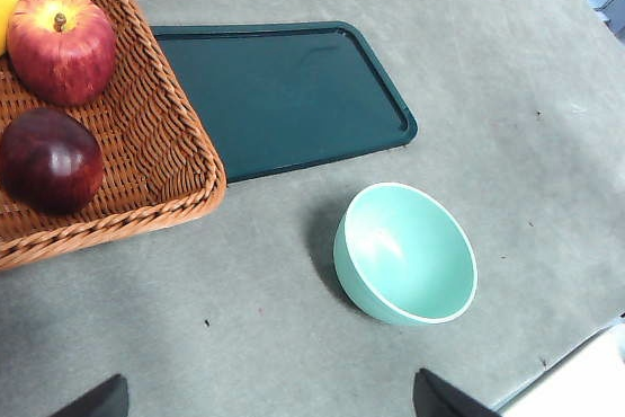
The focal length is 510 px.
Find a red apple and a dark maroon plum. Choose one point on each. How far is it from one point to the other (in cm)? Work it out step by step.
Red apple: at (60, 45), depth: about 32.6 cm
Dark maroon plum: at (48, 160), depth: about 29.6 cm
Gap in the image plane: about 7.9 cm
Depth gap = 32.6 - 29.6 = 3.0 cm
Straight-line distance = sqrt(gap in the image plane^2 + depth gap^2) = sqrt(7.9^2 + 3.0^2) = 8.5 cm
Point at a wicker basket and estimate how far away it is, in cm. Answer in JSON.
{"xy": [169, 184], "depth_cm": 36.7}
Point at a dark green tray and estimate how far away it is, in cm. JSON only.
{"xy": [282, 96], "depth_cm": 48.8}
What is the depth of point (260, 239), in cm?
41.1
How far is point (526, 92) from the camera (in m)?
0.68
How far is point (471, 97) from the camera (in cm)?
62.1
